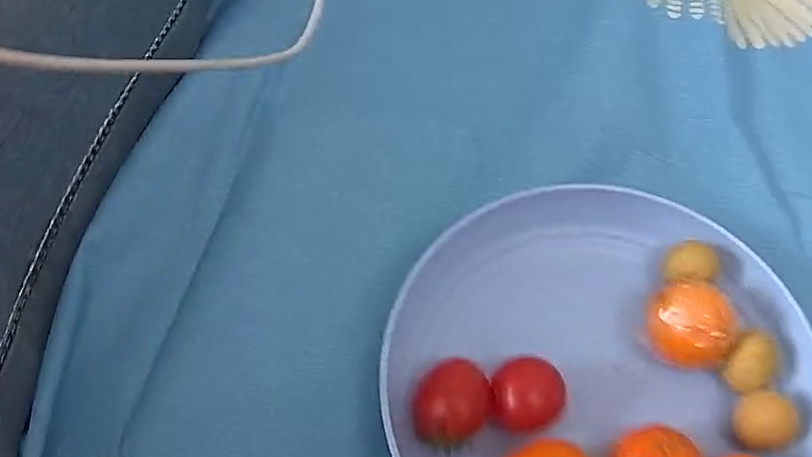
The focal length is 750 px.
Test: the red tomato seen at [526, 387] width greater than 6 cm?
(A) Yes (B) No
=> (B) No
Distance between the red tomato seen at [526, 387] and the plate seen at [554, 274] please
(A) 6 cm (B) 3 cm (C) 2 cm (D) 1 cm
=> (A) 6 cm
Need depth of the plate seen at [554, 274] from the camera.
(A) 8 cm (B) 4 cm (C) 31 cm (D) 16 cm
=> (C) 31 cm
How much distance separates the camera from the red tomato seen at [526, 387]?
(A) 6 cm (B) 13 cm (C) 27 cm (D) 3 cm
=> (C) 27 cm
